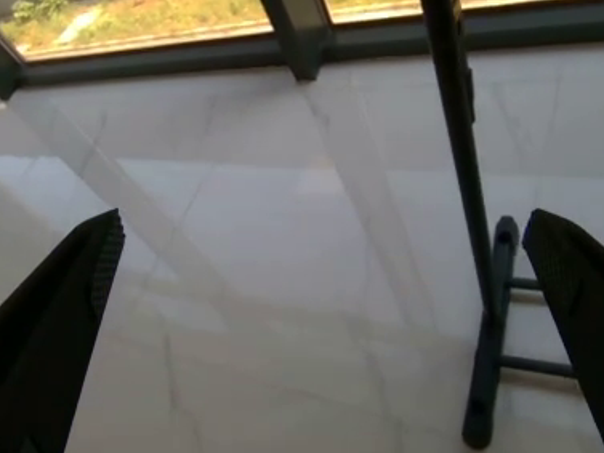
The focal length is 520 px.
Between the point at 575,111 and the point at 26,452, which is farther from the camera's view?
the point at 575,111

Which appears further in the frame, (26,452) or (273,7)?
(273,7)

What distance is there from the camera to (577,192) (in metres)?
0.707

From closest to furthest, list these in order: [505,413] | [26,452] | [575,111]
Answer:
1. [26,452]
2. [505,413]
3. [575,111]

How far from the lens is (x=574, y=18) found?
0.865 meters

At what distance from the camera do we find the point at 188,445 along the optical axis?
658mm

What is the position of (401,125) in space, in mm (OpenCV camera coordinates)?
(164, -167, 877)

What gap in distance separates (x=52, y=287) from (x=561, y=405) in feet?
1.800

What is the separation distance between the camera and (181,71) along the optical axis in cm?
120.9

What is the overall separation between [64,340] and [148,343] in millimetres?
630

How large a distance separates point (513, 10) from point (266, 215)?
0.554 metres

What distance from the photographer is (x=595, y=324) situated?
179 mm

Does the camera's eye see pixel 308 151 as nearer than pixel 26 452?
No

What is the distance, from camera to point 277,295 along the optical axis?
0.748m

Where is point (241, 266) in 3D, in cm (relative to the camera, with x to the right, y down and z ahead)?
(-9.4, 6.2, 80.1)

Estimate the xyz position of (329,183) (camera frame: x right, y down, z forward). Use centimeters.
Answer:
(4.4, -7.0, 85.2)

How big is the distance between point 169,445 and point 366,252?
0.373m

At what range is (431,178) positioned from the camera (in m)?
0.790

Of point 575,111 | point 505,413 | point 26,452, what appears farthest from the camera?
point 575,111

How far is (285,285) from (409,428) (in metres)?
0.261

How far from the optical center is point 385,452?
0.580 meters

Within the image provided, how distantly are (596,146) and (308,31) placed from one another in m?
0.531

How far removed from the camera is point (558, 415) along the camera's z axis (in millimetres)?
552
